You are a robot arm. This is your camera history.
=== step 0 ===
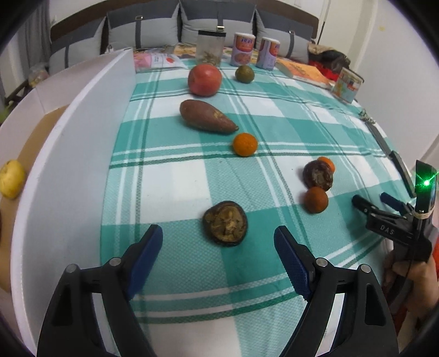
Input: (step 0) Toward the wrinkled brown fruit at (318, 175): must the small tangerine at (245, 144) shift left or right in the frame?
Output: Right
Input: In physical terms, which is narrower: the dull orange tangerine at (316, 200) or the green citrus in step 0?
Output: The dull orange tangerine
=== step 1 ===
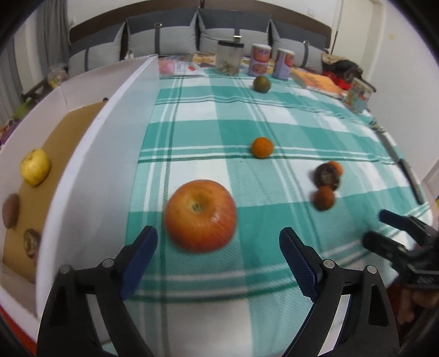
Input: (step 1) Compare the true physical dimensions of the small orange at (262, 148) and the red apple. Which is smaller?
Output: The small orange
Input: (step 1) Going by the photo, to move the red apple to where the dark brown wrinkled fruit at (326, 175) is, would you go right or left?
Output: Right
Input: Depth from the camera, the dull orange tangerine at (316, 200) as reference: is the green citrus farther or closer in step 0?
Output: Farther
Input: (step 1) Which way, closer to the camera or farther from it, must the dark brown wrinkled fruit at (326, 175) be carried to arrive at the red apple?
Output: Closer
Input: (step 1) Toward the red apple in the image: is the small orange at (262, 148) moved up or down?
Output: Down
